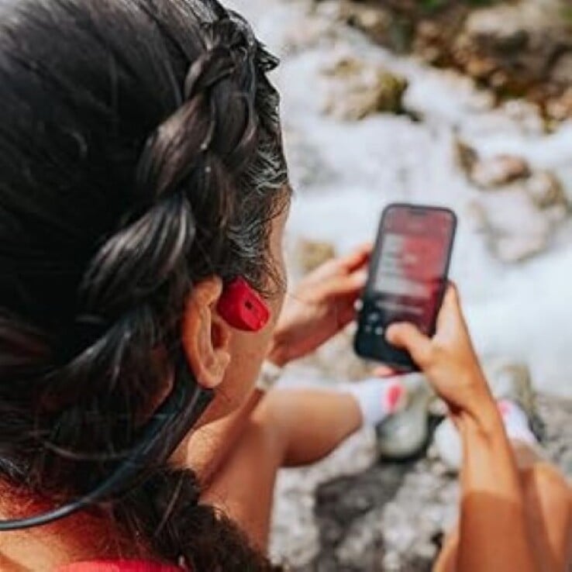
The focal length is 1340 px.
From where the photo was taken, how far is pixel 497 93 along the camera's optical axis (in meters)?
3.50

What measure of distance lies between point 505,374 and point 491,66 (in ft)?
5.26

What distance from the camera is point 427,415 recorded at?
2.02 m

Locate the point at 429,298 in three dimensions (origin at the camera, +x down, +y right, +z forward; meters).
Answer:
(0.02, 0.18, 1.70)

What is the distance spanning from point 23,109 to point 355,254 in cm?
99

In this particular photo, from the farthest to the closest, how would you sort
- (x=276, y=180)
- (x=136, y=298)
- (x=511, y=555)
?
(x=511, y=555)
(x=276, y=180)
(x=136, y=298)

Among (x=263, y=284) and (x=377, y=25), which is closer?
(x=263, y=284)

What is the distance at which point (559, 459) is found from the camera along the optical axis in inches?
80.0

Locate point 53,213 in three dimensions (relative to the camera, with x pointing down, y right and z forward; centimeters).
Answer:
(-5, -15, 86)

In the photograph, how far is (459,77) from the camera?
3.51 metres

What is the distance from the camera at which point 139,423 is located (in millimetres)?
954

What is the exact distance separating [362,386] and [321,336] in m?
0.21

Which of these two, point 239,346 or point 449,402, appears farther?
point 449,402

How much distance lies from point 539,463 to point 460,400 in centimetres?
19

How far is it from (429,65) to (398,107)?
0.45 meters

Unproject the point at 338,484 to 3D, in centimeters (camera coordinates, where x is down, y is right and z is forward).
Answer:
(29, 8, 198)

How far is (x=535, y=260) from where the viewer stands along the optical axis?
8.86 ft

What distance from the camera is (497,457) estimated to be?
5.19 ft

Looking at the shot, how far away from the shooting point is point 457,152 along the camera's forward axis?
299 centimetres

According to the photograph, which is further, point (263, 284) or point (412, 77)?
point (412, 77)

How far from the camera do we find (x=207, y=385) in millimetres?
977

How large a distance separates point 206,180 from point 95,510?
11.3 inches

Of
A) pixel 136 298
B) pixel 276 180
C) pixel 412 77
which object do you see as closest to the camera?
pixel 136 298
